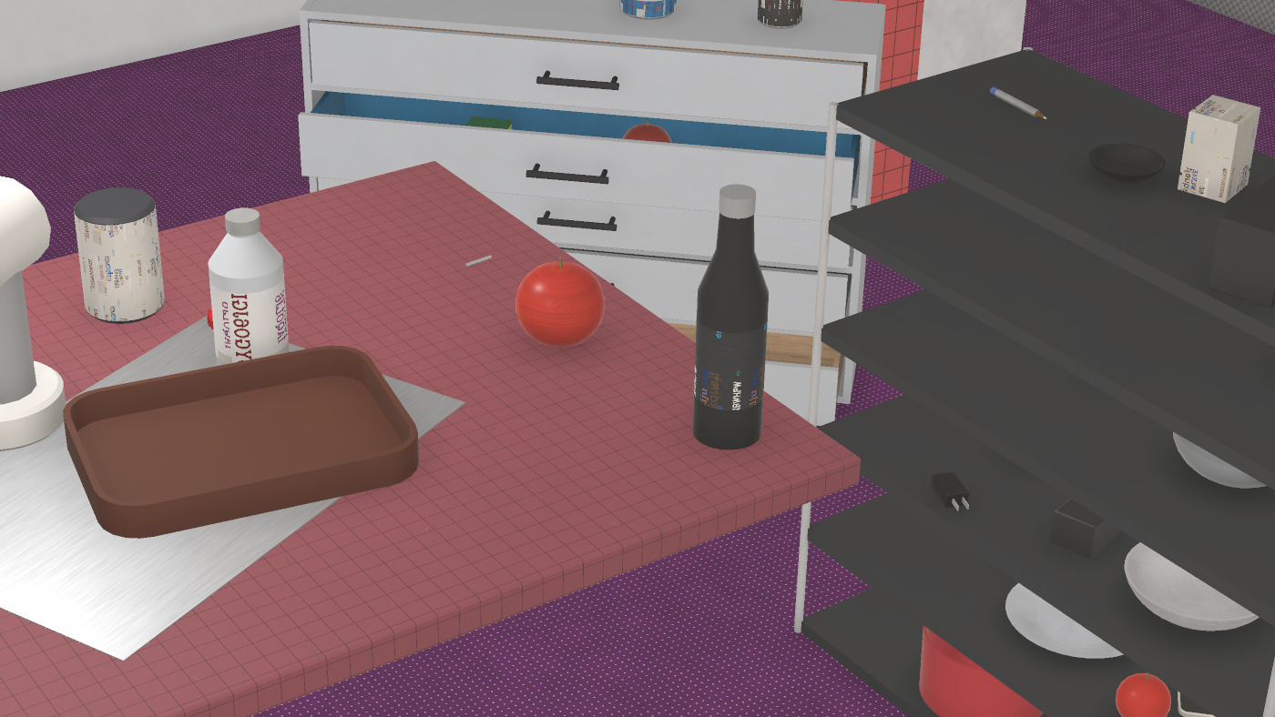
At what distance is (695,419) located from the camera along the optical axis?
1934mm

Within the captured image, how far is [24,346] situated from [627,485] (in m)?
0.52

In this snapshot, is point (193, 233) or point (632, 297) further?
point (632, 297)

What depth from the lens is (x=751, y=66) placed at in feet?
10.71

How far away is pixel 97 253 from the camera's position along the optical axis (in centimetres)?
206.0

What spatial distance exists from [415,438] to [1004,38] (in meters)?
3.01

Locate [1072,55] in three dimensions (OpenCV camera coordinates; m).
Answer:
(0.938, -0.655, 4.829)

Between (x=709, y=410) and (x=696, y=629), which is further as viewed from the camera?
(x=696, y=629)

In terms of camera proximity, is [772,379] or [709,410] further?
[772,379]

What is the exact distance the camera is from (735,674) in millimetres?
2920

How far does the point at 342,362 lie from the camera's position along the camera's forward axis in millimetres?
2007

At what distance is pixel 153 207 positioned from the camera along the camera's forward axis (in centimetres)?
207.4

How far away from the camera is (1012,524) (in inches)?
105.10

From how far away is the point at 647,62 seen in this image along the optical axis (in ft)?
10.78

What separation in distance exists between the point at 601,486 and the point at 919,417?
1.08 m

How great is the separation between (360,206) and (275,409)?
421mm

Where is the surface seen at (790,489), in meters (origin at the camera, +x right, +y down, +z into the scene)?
(0.128, 0.111, 1.885)

